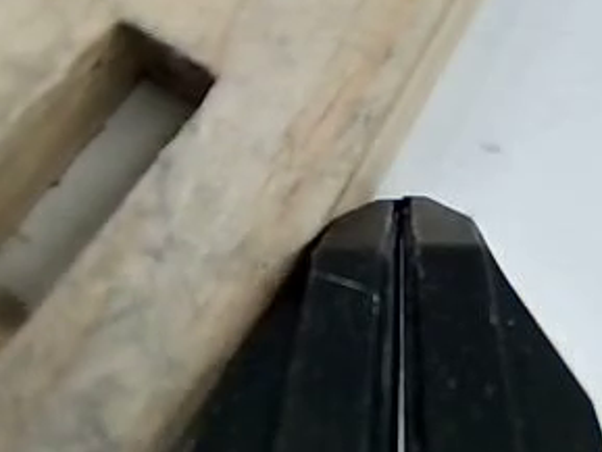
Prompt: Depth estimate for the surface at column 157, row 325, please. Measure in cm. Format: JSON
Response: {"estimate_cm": 7.3}

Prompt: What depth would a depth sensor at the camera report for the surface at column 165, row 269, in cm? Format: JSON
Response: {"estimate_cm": 7.5}

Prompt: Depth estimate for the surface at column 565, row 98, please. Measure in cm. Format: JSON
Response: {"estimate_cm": 10.4}

